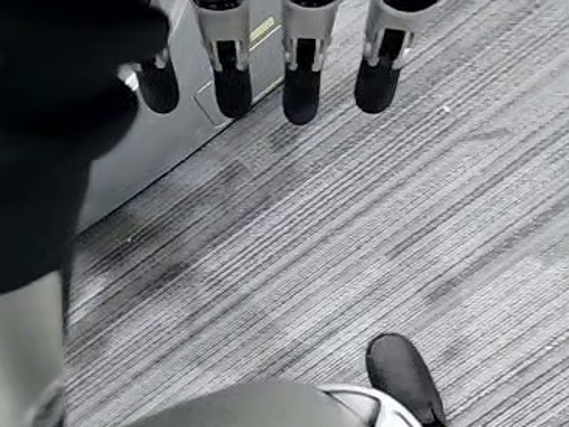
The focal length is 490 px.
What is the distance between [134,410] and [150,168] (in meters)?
0.302

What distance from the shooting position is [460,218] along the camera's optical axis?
580 mm

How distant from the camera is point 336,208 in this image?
1.982 feet

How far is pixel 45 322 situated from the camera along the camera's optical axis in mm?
73

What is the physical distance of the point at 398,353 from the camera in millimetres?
552

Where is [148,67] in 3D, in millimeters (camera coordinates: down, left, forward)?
(-57, 54, 193)

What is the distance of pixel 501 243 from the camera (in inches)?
22.42

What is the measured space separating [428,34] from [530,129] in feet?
0.554

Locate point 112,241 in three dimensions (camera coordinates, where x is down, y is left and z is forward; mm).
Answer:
(37, 229, 641)

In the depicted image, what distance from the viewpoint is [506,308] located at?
55.7 cm

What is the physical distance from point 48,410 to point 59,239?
3.6cm

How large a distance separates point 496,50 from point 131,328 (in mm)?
565

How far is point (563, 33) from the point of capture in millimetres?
600

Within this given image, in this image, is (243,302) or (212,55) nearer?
(212,55)

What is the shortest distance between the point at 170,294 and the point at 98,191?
15.5 cm

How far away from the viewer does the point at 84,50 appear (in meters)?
0.057

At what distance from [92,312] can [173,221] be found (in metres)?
0.161

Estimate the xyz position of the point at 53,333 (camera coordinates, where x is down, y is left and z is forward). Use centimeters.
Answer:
(1.9, 3.7, 7.6)

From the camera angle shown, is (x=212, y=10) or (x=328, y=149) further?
(x=328, y=149)

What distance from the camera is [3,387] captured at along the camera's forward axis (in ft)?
0.236

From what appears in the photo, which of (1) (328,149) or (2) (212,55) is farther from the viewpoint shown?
(1) (328,149)
